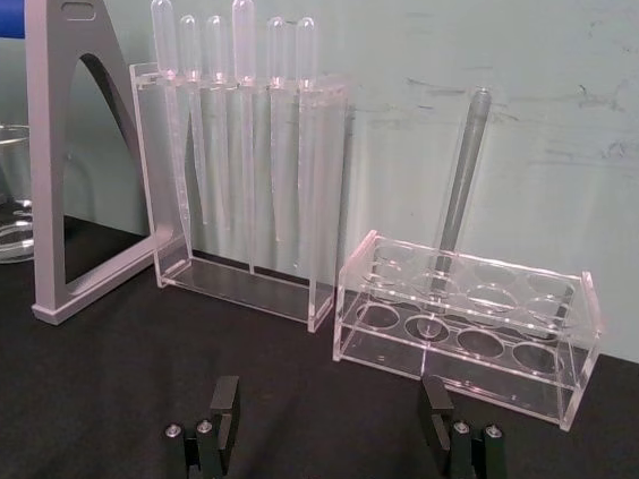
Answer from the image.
### Roughly how far is the point at (74,228) from the point at (341,234) in the actual scene? Use a full sentence.
As the crow flies, the point at (74,228) to the point at (341,234) is 31.5 cm.

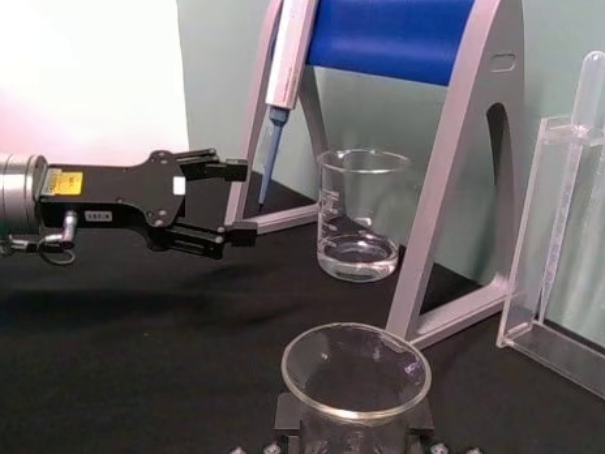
### Roughly how far is the point at (65,180) from the point at (420,121) in the actual scene? Use a full sentence.
As the crow flies, the point at (65,180) to the point at (420,121) is 35.2 cm.

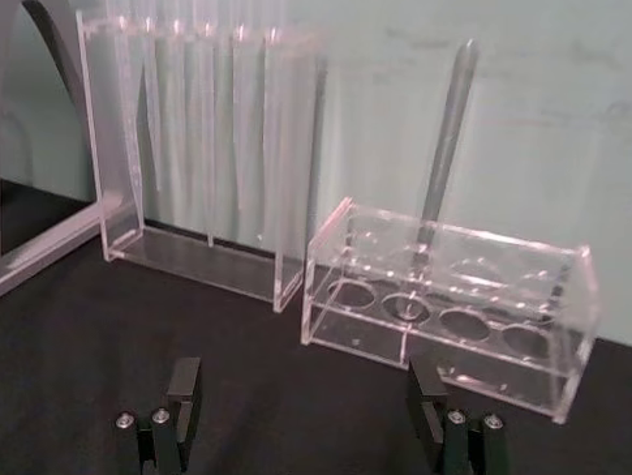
### Roughly how far is the point at (375,256) from the point at (533,187) in the actual scene? Use a full sentence.
As the crow flies, the point at (375,256) to the point at (533,187) is 11.5 cm.

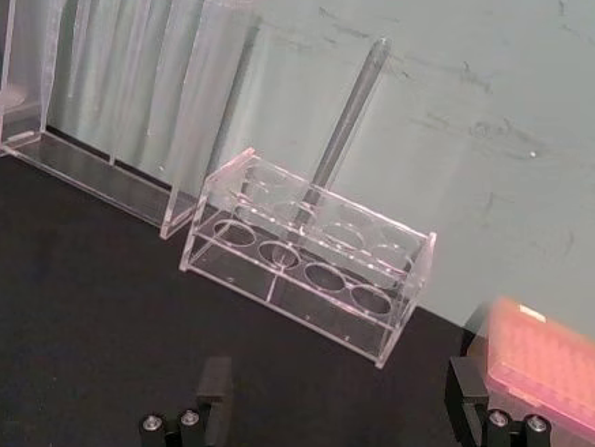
### Roughly how far is the point at (255,289) from the point at (207,439) in the actual scene? Use a full sentence.
As the crow flies, the point at (255,289) to the point at (207,439) is 24.2 cm.

